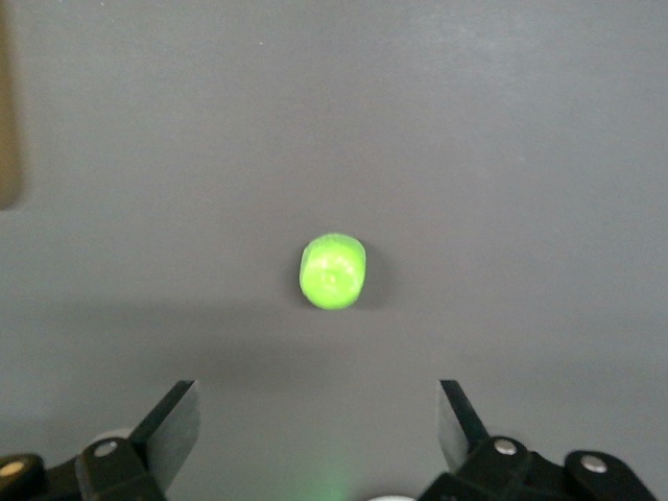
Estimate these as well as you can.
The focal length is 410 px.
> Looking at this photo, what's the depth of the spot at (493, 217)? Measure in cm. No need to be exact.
43 centimetres
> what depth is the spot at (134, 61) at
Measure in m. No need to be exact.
0.41 metres
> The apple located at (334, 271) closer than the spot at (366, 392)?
Yes
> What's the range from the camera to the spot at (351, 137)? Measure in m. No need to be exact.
0.42 metres
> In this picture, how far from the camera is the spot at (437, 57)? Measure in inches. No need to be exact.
16 inches
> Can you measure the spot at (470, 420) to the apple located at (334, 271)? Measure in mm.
273 millimetres
